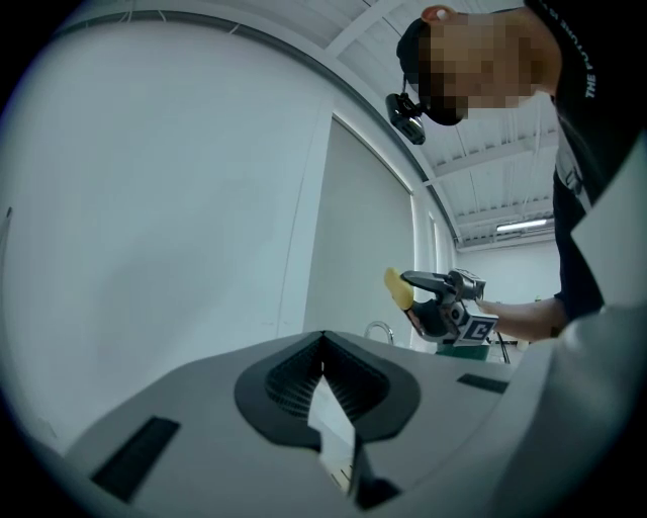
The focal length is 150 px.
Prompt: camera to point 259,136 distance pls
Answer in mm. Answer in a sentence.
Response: It's 458 millimeters away.

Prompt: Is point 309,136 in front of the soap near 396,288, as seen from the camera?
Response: No

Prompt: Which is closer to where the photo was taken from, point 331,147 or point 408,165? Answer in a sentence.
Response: Point 331,147 is closest.

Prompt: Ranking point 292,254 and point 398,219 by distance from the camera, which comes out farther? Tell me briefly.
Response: Probably point 398,219.

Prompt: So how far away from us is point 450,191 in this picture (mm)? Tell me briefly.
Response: Maybe 1829 millimeters.

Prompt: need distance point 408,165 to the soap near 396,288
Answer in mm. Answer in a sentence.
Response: It's about 1758 millimeters.

